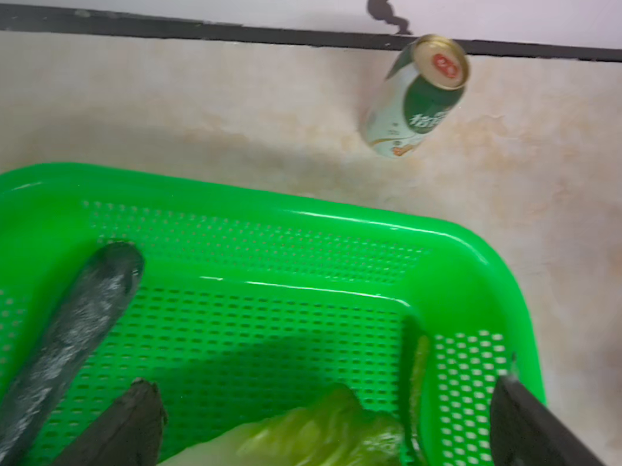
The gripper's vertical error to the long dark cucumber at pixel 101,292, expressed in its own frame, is 9.3 cm down.
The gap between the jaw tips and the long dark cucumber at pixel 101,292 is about 22.4 cm.
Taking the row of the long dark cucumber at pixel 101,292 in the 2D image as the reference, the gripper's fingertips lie below it.
